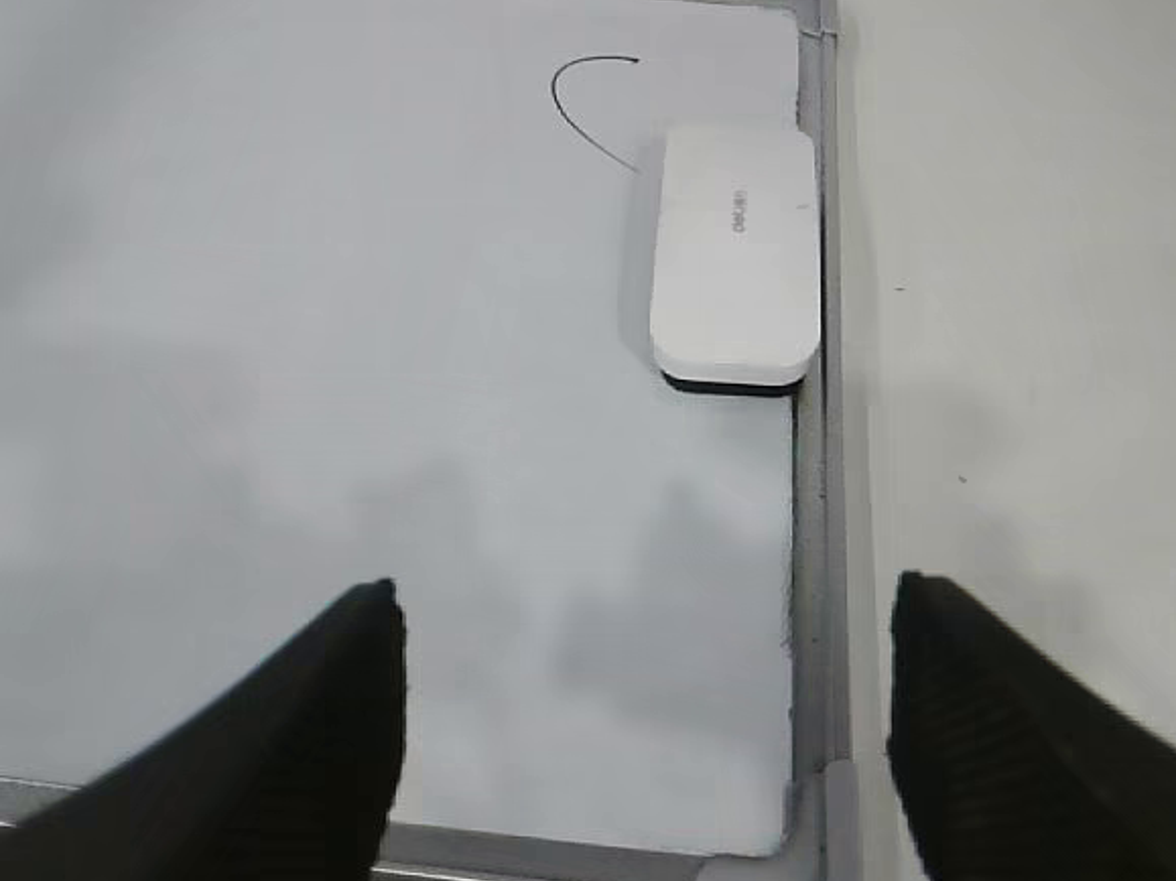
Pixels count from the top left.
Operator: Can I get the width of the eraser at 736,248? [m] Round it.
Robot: about 0.06 m
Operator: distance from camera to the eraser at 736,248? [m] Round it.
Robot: about 0.37 m
